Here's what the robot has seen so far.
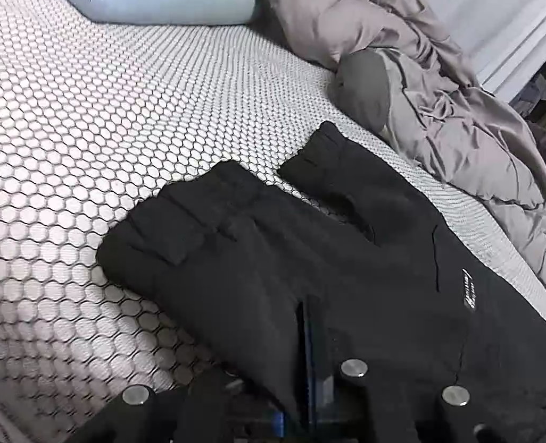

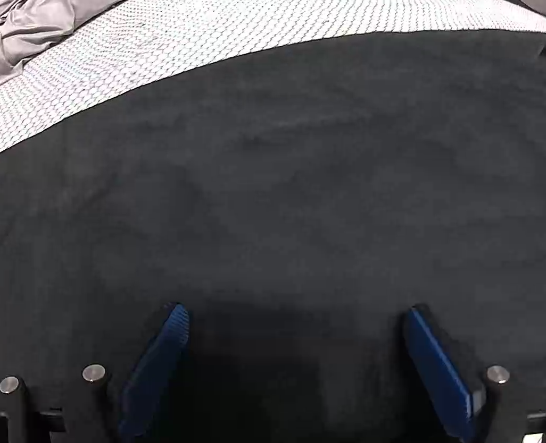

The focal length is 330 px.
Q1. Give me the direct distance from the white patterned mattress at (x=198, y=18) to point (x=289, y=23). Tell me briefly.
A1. About 0.122m apart.

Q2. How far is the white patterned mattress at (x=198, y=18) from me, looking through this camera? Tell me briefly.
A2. Close to 0.338m.

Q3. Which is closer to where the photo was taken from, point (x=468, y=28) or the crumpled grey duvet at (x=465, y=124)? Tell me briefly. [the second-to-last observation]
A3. The closer one is the crumpled grey duvet at (x=465, y=124).

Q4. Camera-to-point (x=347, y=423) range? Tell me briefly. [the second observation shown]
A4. Estimated at 0.112m.

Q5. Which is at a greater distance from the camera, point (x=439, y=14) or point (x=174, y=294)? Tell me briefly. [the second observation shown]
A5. Point (x=439, y=14) sits farther back.

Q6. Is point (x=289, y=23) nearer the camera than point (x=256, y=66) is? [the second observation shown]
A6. no

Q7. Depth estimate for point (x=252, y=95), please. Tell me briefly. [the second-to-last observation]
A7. 0.399m or so.

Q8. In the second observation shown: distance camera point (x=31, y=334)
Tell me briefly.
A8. The camera is 0.134m from point (x=31, y=334).

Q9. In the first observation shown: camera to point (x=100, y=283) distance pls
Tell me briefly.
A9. 0.151m.

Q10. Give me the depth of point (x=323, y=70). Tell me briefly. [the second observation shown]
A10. Roughly 0.209m.

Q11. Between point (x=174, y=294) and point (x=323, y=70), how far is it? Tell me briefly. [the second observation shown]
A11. It comes to 0.172m.

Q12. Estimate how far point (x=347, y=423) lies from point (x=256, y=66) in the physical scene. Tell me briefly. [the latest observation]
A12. Roughly 0.225m in a straight line.

